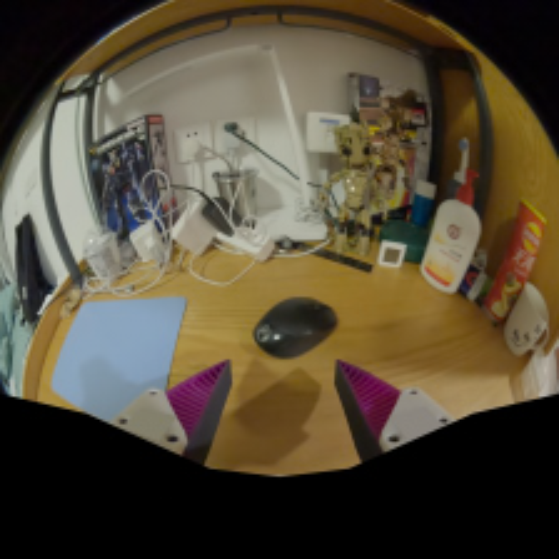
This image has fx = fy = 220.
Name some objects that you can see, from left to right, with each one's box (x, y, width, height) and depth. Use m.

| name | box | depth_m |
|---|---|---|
| model kit box | [90, 115, 80, 125] | 0.311 |
| white power adapter | [130, 222, 35, 43] | 0.377 |
| white power adapter | [172, 200, 45, 55] | 0.359 |
| white power adapter | [177, 137, 23, 25] | 0.385 |
| metal mesh pen holder | [212, 170, 45, 47] | 0.335 |
| white power strip | [217, 232, 58, 30] | 0.347 |
| white power adapter | [222, 122, 23, 28] | 0.375 |
| black computer mouse | [252, 297, 85, 62] | 0.224 |
| gold robot figure | [319, 122, 58, 133] | 0.305 |
| model kit box | [349, 72, 80, 150] | 0.304 |
| small white square device | [377, 240, 30, 27] | 0.338 |
| white lotion pump bottle | [419, 170, 63, 124] | 0.233 |

